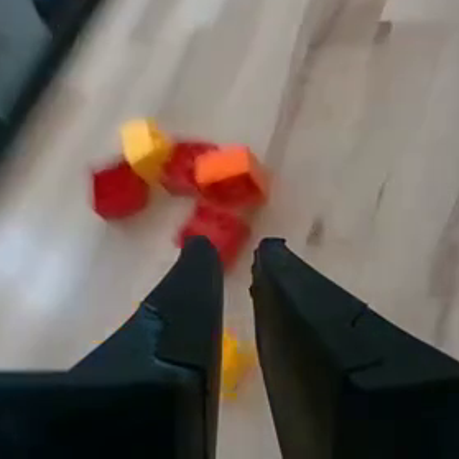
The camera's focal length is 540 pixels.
**Question:** open gripper how much for the red block at x=120, y=188?
**Answer:** Close to 35 mm.

**Question:** Could a parallel gripper set to 10 mm close around the yellow cube at x=145, y=143? (Y/N)
**Answer:** N

